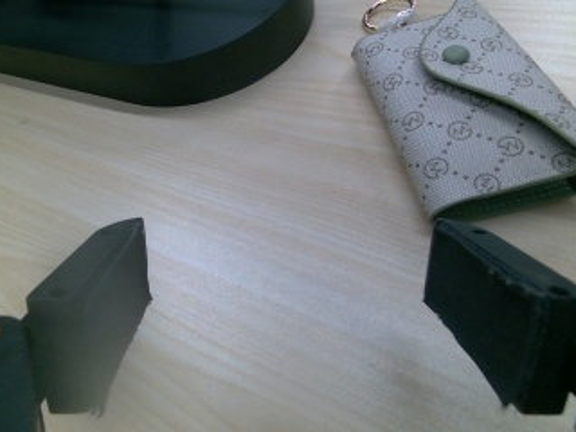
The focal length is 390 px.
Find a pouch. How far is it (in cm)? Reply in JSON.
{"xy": [485, 135], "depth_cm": 14.6}
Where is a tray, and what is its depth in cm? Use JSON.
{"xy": [141, 71], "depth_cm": 20.2}
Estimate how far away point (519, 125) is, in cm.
14.5
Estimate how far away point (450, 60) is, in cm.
15.9
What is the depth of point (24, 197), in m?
0.21
